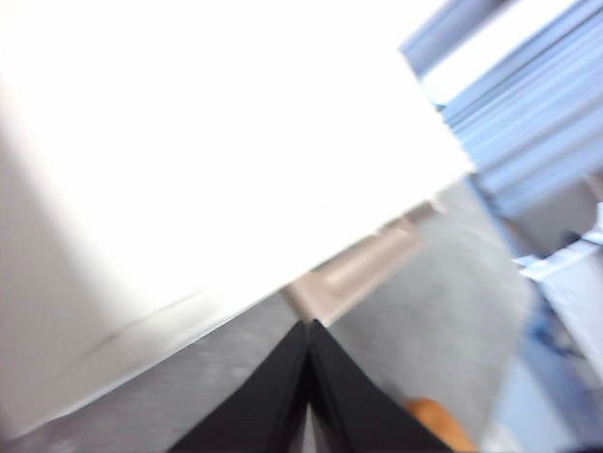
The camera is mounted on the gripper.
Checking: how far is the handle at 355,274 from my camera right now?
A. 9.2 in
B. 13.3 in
A. 9.2 in
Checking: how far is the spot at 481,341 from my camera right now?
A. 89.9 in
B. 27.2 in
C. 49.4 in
B. 27.2 in
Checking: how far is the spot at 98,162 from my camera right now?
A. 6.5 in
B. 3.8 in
A. 6.5 in
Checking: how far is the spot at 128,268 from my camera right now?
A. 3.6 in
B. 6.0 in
B. 6.0 in
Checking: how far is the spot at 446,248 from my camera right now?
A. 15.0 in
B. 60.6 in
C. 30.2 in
C. 30.2 in
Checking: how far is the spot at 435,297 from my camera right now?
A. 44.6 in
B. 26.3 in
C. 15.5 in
B. 26.3 in
